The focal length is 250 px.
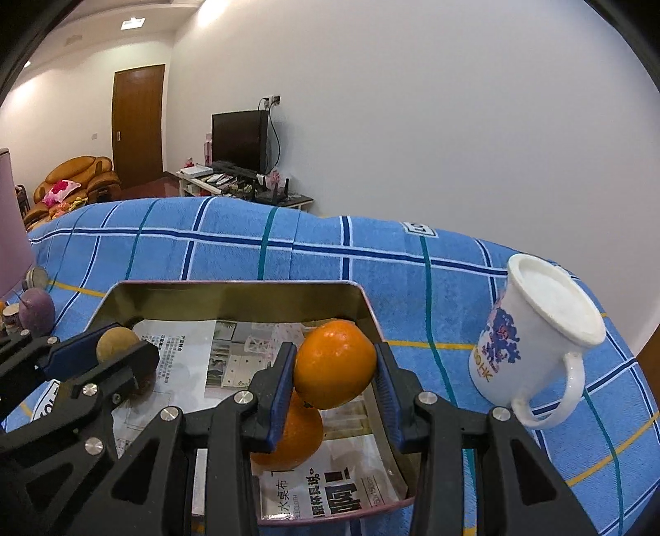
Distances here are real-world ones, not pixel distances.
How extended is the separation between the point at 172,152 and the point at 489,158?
395.1 cm

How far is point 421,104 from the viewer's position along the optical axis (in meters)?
0.853

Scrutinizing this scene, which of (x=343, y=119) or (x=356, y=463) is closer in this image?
(x=356, y=463)

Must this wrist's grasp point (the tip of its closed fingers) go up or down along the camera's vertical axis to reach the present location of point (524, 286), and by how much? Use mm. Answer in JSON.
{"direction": "up", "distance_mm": 35}

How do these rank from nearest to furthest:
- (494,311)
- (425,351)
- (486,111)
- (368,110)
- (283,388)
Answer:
(283,388)
(494,311)
(425,351)
(486,111)
(368,110)

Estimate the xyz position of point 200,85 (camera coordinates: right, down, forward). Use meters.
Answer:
(-1.444, -2.170, 1.836)

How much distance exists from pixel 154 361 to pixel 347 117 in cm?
136.9

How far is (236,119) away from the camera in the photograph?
1.453 meters

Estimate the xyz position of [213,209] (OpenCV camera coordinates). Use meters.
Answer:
(-0.124, -0.078, 0.236)

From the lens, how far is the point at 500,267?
9.37 inches

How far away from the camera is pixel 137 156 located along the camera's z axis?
107.50 inches

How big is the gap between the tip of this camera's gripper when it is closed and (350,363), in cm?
3.2

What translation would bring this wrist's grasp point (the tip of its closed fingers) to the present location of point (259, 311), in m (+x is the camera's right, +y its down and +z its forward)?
(-0.059, -0.015, 0.064)

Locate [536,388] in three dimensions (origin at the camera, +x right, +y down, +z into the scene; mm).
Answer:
(147, 75, 127)

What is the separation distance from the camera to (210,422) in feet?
0.226

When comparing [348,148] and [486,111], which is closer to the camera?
[486,111]

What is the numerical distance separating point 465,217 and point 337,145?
761 millimetres

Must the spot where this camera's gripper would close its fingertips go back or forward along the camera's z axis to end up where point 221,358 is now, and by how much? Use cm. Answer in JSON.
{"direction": "forward", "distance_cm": 3.7}

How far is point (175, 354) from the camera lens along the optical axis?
0.524 feet

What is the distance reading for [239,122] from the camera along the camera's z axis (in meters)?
1.449

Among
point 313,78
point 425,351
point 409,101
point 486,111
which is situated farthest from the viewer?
point 313,78

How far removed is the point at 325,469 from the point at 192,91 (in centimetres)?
342.8

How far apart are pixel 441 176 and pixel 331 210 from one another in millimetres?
674

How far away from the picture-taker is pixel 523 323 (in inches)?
4.88

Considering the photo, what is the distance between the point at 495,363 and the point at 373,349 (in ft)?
0.371

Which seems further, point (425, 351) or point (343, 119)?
point (343, 119)

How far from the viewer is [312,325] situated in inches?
8.02
